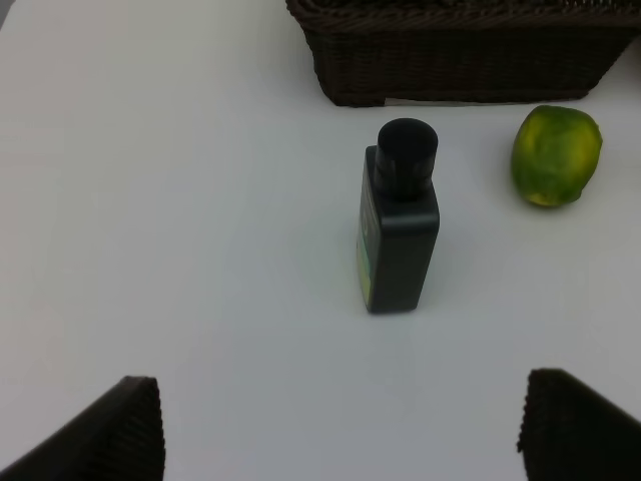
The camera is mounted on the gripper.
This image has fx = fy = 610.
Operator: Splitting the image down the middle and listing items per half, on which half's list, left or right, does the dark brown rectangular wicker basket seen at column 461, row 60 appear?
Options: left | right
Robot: right
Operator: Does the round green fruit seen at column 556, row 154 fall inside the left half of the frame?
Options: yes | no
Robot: no
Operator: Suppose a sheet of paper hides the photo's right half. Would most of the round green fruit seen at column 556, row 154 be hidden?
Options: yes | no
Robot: yes
